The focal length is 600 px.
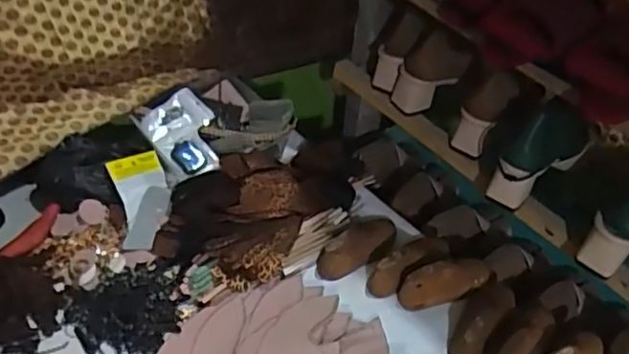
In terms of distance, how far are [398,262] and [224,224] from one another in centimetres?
23.3

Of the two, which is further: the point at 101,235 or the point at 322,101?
the point at 322,101

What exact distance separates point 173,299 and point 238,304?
87 mm

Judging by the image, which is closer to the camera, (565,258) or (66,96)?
(66,96)

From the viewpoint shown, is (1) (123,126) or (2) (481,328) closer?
(2) (481,328)

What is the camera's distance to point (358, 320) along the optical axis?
0.770m

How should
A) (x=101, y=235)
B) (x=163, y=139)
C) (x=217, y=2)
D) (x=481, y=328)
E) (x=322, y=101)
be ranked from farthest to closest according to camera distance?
(x=322, y=101) > (x=217, y=2) > (x=163, y=139) > (x=101, y=235) > (x=481, y=328)

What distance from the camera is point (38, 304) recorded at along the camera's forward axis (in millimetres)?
746

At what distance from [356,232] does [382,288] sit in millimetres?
84

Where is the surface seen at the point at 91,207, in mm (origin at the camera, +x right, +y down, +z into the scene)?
(-303, 41, 827)

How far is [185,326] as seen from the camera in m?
0.724

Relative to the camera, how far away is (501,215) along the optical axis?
1111 mm

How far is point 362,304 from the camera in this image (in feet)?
2.616

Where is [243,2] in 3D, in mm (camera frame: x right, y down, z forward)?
(-126, -311, 1070)

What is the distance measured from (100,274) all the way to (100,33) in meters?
0.372

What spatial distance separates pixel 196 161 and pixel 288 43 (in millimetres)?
381

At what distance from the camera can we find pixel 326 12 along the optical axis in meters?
1.159

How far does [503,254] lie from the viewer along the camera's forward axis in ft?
2.982

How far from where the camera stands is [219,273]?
768mm

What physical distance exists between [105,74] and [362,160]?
447 mm

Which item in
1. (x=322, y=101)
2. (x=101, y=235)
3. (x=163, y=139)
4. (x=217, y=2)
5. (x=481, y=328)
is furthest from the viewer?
(x=322, y=101)

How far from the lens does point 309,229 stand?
84.4cm

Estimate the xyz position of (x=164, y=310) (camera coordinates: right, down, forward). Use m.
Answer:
(-0.184, 0.164, 0.750)
